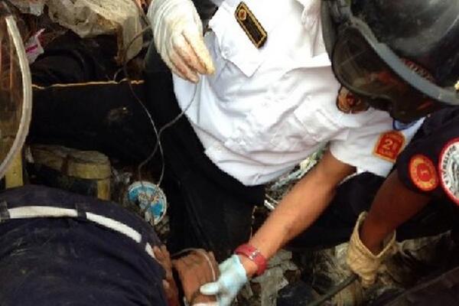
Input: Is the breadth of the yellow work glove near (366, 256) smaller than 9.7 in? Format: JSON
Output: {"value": true}
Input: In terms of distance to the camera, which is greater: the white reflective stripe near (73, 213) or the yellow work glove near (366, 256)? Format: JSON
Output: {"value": "yellow work glove"}
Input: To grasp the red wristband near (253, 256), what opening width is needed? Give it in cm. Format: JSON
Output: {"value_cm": 2.8}
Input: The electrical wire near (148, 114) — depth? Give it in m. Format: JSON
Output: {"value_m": 2.499}
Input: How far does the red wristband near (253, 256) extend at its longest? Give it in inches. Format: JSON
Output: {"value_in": 3.0}
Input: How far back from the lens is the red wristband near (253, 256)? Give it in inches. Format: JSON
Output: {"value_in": 93.0}
